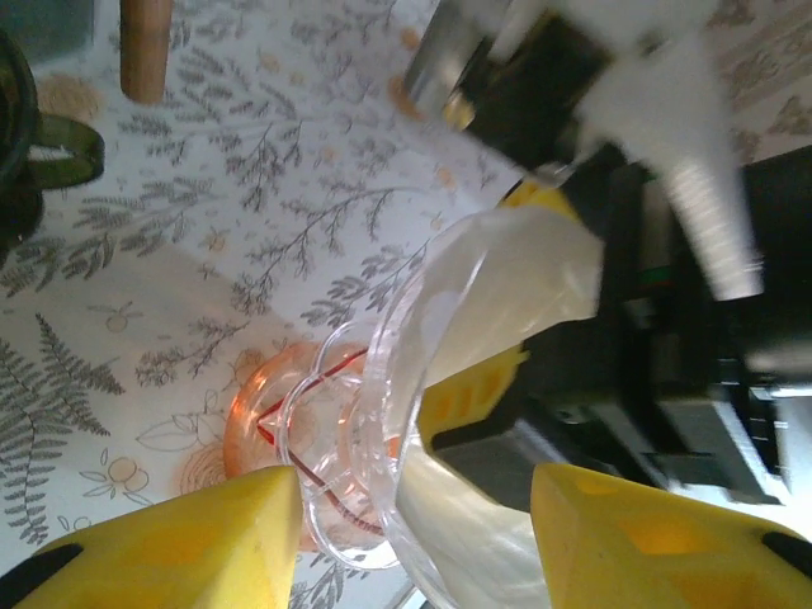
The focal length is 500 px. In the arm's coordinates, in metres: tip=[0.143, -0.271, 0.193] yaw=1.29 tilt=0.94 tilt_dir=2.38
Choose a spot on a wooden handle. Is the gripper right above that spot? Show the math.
Wooden handle: at (154, 31)
Going straight down, the gripper lands at: (219, 485)
Gap right in the image ≈ -0.063 m
Gap up in the image ≈ 0.186 m
Image right, in the arm's axes = (cos(yaw), sin(yaw)) = (cos(1.29), sin(1.29)) = (0.277, 0.961)
Image up, in the arm's axes = (-sin(yaw), cos(yaw)) = (-0.961, 0.277)
Move = gap right * image right + gap up * image up = -0.063 * (0.277, 0.961) + 0.186 * (-0.961, 0.277) = (-0.196, -0.009) m
Target = tip + move = (0.143, -0.271) + (-0.196, -0.009) = (-0.053, -0.280) m
Length of the move = sqrt((-0.196)^2 + (-0.009)^2) = 0.196 m
Lined up (within 0.02 m)? 0.196 >= 0.02, so no
